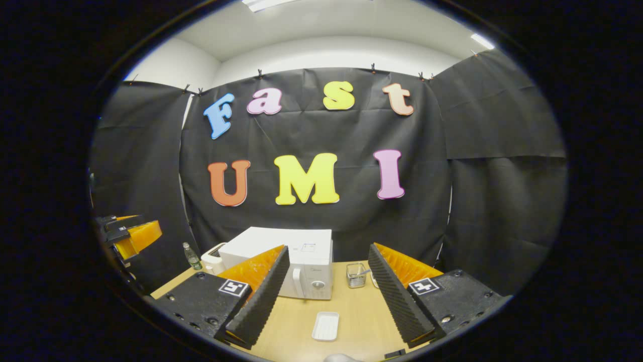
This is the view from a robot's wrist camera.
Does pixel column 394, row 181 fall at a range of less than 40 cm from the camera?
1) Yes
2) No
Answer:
2)
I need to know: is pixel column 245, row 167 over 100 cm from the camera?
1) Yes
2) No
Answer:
2)
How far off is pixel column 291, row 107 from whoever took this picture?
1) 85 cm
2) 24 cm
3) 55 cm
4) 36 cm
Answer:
1)
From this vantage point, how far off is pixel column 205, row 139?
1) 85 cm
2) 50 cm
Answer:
1)
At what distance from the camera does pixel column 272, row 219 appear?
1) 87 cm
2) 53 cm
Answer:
1)
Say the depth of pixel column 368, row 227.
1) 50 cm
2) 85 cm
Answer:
2)
